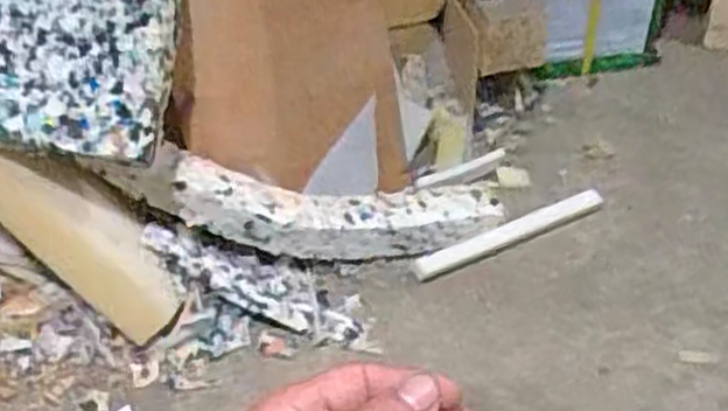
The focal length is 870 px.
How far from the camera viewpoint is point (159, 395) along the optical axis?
0.865 metres

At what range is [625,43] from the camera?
52.44 inches

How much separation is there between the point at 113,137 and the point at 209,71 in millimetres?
188

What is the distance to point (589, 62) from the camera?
130.8 cm

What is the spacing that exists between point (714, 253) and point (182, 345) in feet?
2.014

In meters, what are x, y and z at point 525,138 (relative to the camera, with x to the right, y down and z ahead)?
(0.216, -0.090, 1.175)

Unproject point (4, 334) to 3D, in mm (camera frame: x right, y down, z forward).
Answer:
(-367, 131, 876)

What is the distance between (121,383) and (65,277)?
123mm

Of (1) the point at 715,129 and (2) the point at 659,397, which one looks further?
(1) the point at 715,129

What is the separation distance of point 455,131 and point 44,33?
19.94 inches

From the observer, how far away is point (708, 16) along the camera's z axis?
1353 millimetres

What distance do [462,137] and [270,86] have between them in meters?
0.263

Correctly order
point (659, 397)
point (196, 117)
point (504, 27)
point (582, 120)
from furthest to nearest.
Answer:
point (582, 120) → point (504, 27) → point (196, 117) → point (659, 397)

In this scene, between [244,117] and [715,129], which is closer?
[244,117]

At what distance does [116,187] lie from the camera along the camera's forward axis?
2.963ft

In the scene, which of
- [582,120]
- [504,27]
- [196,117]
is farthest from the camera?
[582,120]

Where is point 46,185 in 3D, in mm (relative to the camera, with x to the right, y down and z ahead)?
(-317, -20, 858)

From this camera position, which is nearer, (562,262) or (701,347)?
(701,347)

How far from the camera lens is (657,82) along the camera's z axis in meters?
1.321

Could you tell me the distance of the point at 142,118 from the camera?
31.68 inches

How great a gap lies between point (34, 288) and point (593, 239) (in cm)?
63.0

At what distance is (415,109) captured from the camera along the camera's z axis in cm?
108.0

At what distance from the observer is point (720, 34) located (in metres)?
1.358
